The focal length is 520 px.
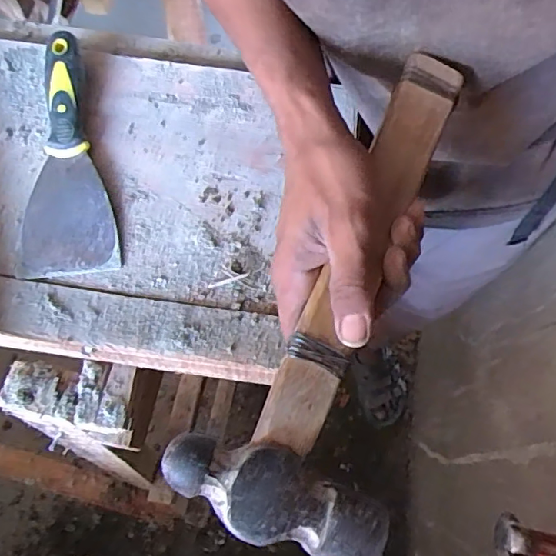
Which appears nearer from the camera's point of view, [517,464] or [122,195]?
[122,195]

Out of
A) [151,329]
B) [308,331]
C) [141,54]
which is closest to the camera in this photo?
[308,331]

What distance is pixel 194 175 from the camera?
39.7 centimetres

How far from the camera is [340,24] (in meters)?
0.31

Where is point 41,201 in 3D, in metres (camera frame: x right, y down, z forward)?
(-0.175, -0.057, 0.380)

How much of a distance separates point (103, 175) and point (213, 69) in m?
0.13

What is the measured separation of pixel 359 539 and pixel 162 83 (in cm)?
36.0

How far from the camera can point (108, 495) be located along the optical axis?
74.5cm

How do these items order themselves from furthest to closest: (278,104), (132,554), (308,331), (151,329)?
(132,554), (151,329), (278,104), (308,331)

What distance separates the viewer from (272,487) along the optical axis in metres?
0.24

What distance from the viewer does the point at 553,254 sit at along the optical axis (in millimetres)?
739

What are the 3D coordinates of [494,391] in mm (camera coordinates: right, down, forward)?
(351, 183, 856)

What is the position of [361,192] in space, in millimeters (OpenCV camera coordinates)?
(43, -44, 268)

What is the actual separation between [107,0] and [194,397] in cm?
58.1

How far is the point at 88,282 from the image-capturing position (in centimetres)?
36.9

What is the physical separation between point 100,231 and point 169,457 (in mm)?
195

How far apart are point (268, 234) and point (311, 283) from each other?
0.342 feet

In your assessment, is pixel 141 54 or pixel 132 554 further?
pixel 132 554

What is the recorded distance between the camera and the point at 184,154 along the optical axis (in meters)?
0.40

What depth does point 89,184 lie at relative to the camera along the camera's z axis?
381 mm

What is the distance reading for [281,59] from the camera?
0.31m

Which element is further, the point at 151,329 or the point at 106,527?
the point at 106,527

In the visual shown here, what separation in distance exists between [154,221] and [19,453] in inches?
17.82
